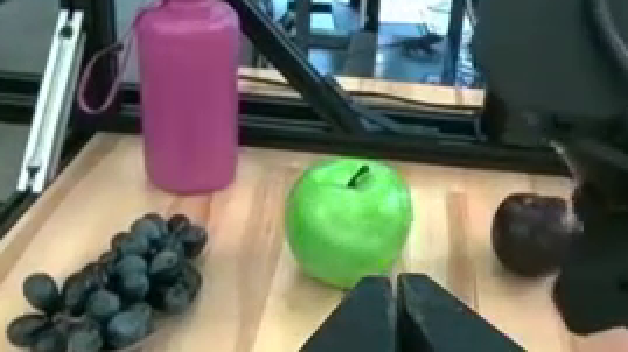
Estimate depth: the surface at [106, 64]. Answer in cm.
about 63.6 centimetres
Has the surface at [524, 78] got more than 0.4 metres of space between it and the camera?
nope
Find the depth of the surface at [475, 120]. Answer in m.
about 0.685 metres
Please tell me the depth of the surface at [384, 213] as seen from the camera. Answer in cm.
about 45.7 centimetres
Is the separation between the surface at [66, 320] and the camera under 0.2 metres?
nope
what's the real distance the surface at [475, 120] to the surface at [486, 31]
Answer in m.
about 0.455 metres
